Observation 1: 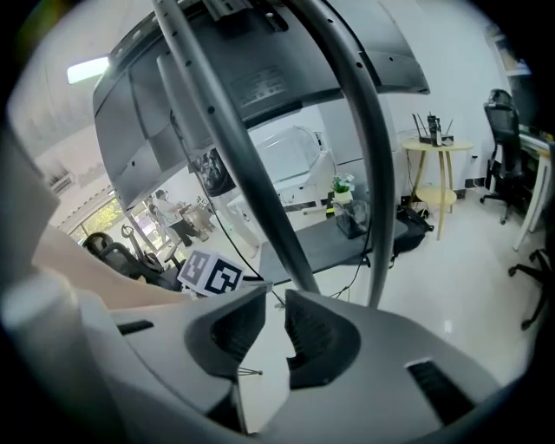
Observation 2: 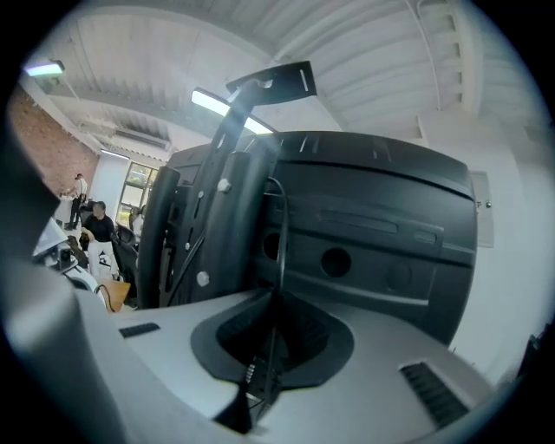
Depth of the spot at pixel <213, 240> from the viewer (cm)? Roughly 11.8 cm
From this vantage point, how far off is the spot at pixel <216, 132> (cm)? Roughly 22.2 cm
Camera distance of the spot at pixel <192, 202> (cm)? Roughly 21.1 cm
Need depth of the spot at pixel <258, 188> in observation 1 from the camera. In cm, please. Roughly 17.7 cm
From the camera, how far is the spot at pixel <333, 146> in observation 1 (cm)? Roughly 86.0 cm
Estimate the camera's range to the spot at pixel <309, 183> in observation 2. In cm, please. Roughly 24.2 cm
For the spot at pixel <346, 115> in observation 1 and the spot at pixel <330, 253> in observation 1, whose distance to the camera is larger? The spot at pixel <346, 115> in observation 1
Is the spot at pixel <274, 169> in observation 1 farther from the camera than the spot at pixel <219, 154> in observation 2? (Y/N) Y
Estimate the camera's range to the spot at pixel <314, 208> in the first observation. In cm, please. Roughly 187.6 cm
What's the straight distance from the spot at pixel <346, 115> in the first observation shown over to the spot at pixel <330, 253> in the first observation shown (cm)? Roughly 96.4 cm
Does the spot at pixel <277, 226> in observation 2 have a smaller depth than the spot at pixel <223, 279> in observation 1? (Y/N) Y
